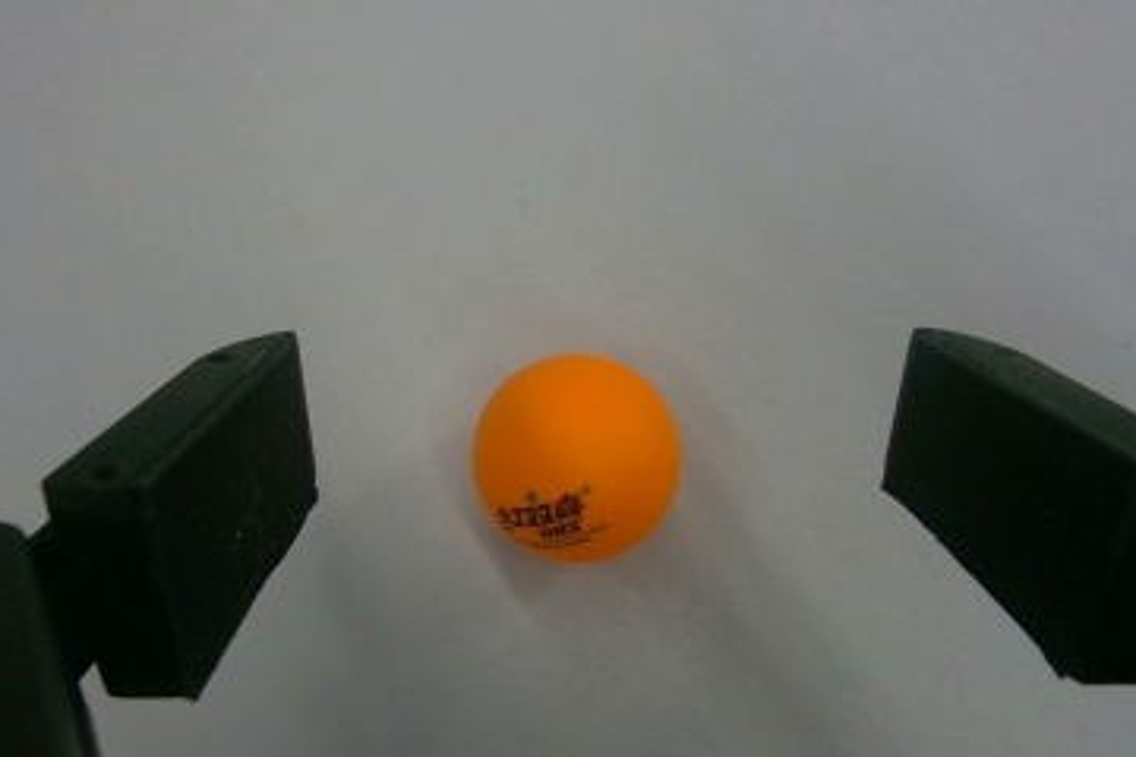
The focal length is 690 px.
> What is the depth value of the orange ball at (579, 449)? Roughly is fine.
12 centimeters
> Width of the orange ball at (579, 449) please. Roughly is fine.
4 centimeters
